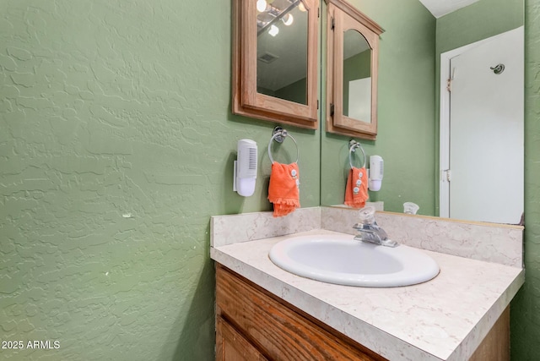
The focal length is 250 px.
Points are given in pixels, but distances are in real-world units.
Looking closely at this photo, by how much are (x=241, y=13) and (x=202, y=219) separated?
0.77 m

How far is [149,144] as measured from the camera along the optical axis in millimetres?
790

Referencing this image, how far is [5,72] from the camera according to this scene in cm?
60

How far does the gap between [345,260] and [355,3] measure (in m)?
1.15

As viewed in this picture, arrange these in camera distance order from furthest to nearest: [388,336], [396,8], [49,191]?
[396,8]
[49,191]
[388,336]

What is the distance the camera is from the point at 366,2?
45.9 inches

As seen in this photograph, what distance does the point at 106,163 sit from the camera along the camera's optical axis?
72cm

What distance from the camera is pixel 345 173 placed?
3.88ft

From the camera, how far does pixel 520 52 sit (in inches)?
27.6

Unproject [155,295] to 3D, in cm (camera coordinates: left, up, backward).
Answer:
(36, -37, -80)

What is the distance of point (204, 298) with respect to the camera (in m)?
0.90

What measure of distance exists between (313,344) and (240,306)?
0.30 meters

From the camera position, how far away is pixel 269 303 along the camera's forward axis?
0.63m

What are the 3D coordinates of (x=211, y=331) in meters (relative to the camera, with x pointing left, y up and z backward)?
(0.21, -0.55, -0.92)

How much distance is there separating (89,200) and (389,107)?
3.70 ft

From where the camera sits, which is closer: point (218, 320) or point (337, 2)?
point (218, 320)

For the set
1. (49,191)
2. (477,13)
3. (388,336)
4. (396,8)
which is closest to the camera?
(388,336)

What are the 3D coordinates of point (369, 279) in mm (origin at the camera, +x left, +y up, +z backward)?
(-213, -212, -541)

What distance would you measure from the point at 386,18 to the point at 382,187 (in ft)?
2.47

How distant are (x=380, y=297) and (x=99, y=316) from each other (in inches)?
29.5

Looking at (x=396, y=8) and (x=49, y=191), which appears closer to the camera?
(x=49, y=191)

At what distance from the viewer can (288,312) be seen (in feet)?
1.89

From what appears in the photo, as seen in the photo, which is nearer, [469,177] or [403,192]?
[469,177]
